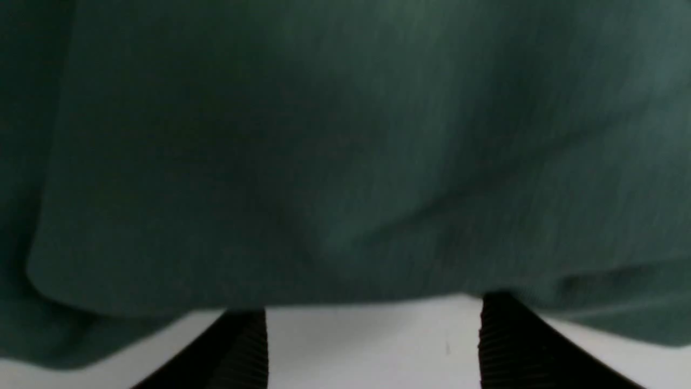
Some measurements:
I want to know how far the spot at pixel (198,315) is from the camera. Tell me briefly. About 6.3 inches.
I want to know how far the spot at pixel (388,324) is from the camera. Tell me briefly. About 6.3 inches.
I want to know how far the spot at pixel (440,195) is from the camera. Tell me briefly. About 5.1 inches.
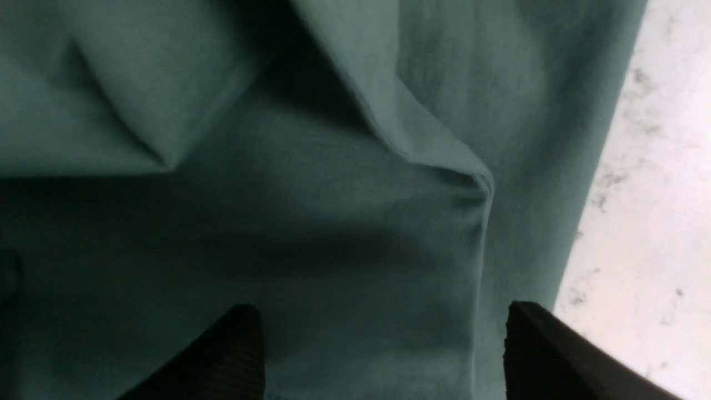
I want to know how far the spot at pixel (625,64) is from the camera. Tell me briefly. About 6.0 inches.
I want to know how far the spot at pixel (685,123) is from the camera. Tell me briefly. About 6.3 inches.
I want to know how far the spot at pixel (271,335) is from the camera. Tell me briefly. About 5.5 inches.
